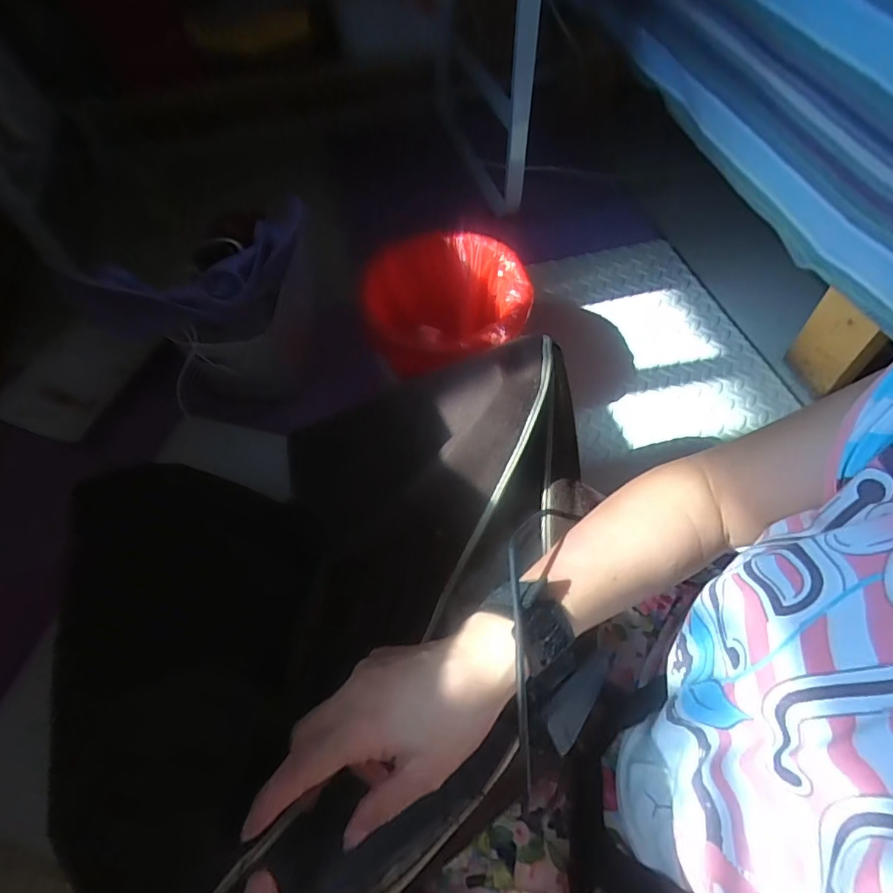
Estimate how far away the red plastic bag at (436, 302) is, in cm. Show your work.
Edge pixels: (366, 325), (525, 268)
Physical span ≈ 22.7 cm
Span in pixels = sqrt((525 - 366)^2 + (325 - 268)^2) = 169 px
Focal length ≈ 530 px
Depth = focal length * physical span / span in pixels = 530 * 22.7 / 169 = 71.2 cm
